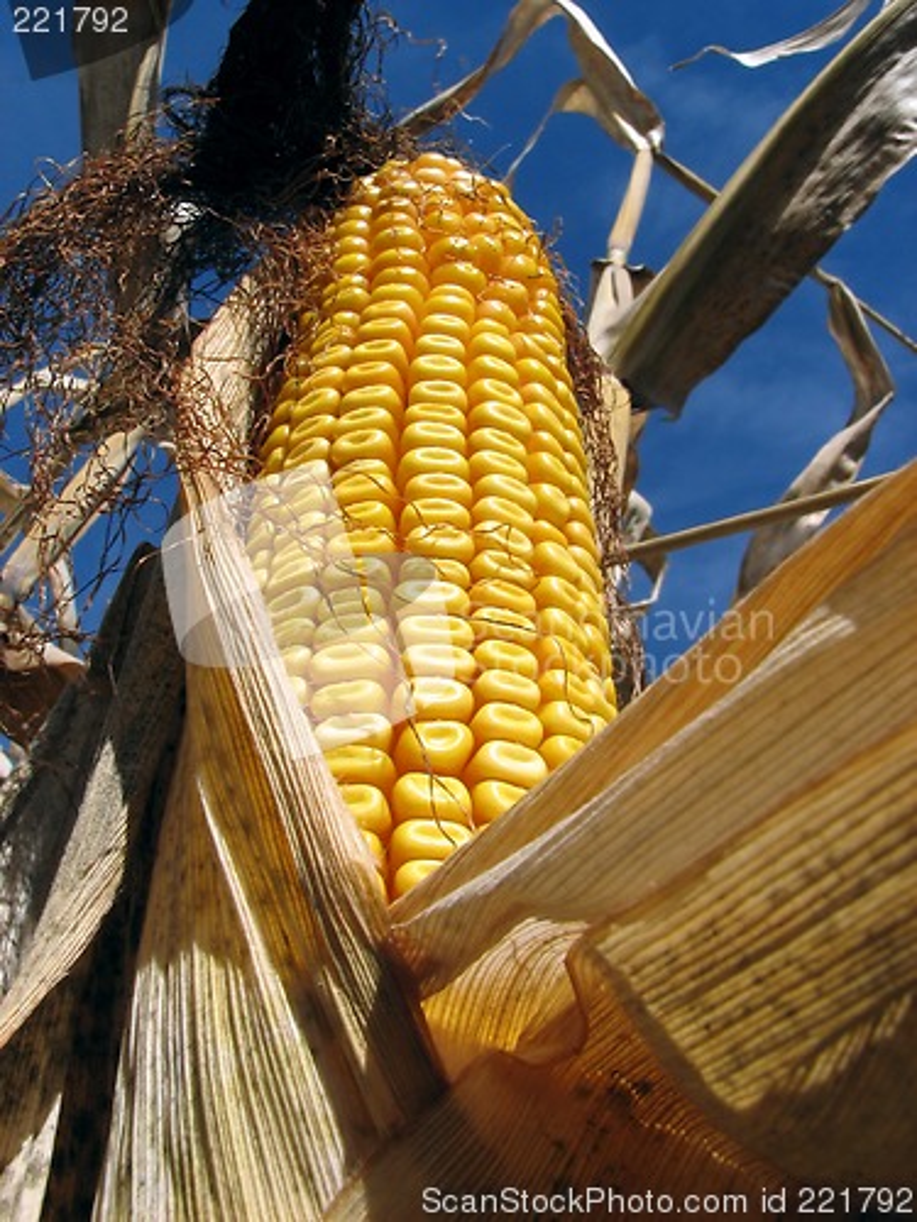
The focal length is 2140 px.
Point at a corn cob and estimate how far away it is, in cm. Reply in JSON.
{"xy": [434, 514], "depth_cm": 29.7}
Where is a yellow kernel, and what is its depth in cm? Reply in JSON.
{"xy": [350, 663], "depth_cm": 27.4}
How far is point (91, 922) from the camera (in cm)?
26.0
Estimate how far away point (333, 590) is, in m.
0.285
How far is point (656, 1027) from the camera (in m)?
0.204
